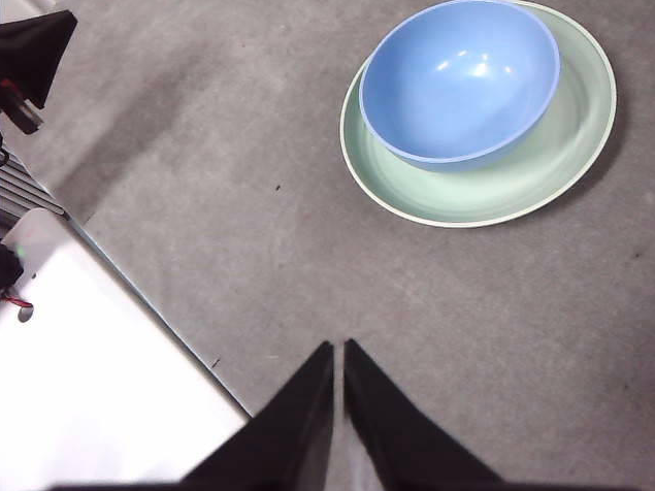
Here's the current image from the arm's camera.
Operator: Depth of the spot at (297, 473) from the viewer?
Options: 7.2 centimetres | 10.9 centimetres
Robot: 7.2 centimetres
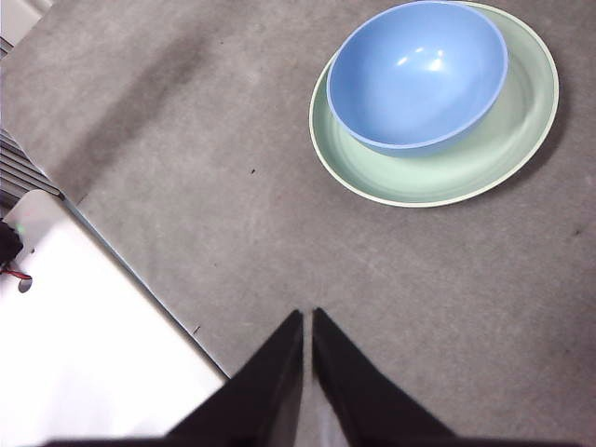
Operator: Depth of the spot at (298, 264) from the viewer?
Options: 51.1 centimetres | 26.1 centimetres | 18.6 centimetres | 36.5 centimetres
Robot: 36.5 centimetres
